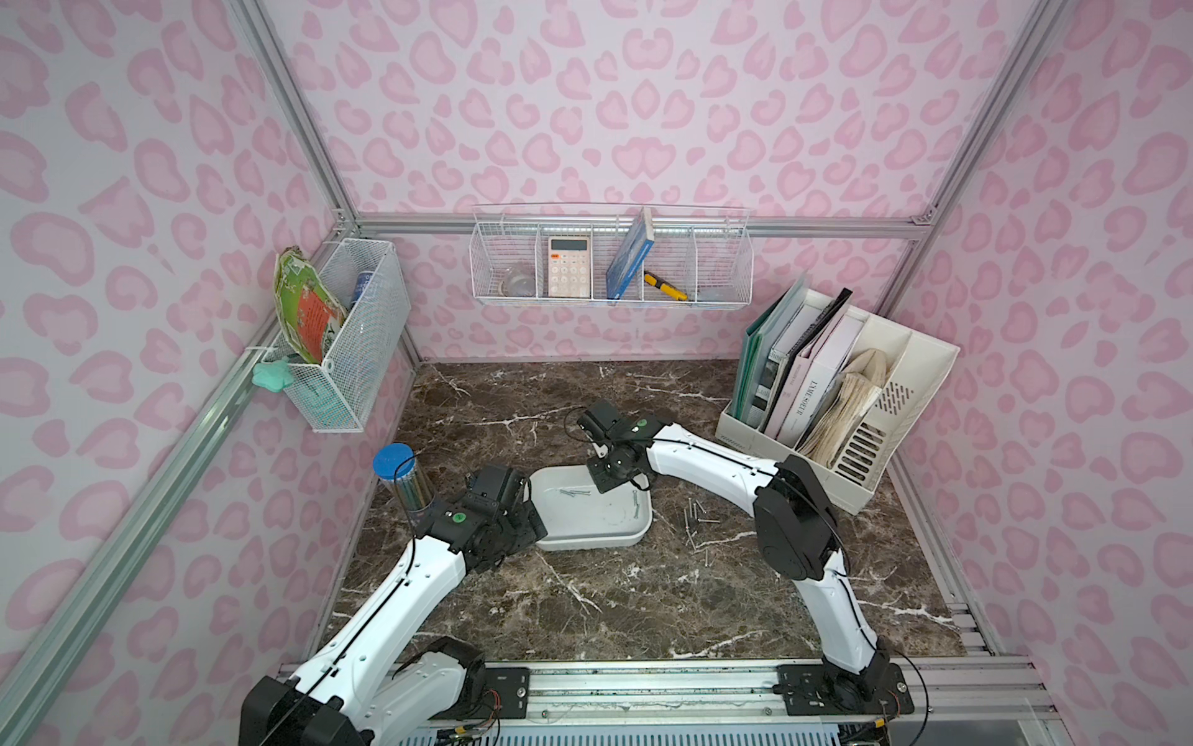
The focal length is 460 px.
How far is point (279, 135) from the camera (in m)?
0.79
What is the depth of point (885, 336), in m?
0.92
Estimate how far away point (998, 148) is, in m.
0.83
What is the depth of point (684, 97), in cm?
82.3
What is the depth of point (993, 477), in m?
0.85
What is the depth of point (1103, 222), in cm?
66.1
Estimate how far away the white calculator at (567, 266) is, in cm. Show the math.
Opposite edges: (567, 235), (567, 298)
Real size ~ 13.1 cm
Apparent size = 298 - 235 = 63 px
Depth = focal length * real size / apparent size = 460 * 13.1 / 63 = 95.7 cm
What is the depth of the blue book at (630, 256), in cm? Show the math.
Opposite edges: (608, 301), (653, 211)
Real size ~ 19.8 cm
Apparent size = sqrt((653 - 608)**2 + (301 - 211)**2) = 101 px
Depth = focal length * real size / apparent size = 460 * 19.8 / 101 = 90.2 cm
